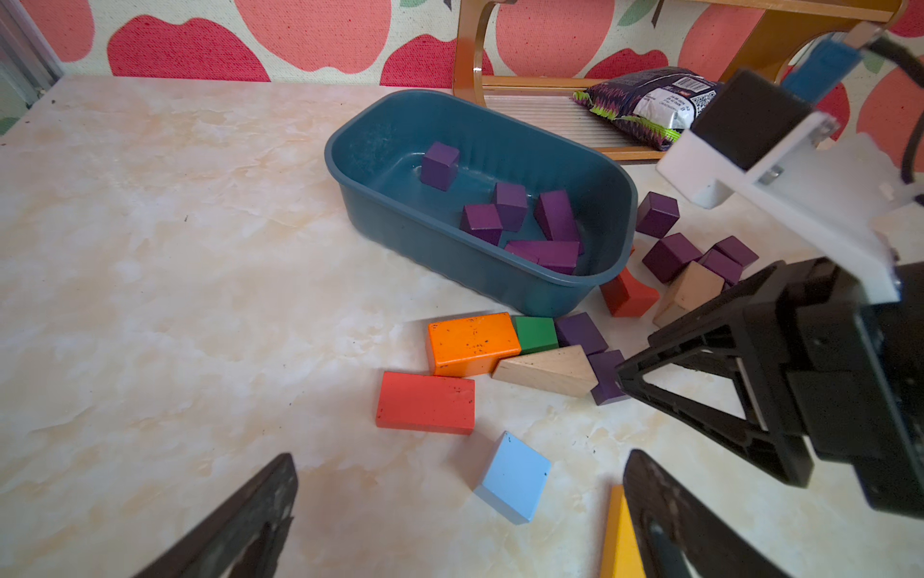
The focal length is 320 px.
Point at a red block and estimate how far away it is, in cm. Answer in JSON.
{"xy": [424, 402], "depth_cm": 19.9}
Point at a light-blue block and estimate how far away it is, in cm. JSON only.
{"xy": [515, 475], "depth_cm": 17.1}
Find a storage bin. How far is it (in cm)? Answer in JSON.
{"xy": [394, 220], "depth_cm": 24.0}
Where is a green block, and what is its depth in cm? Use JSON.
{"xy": [535, 333], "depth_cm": 23.8}
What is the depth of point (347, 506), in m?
0.177
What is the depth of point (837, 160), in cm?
9.8
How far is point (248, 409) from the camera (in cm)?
19.8
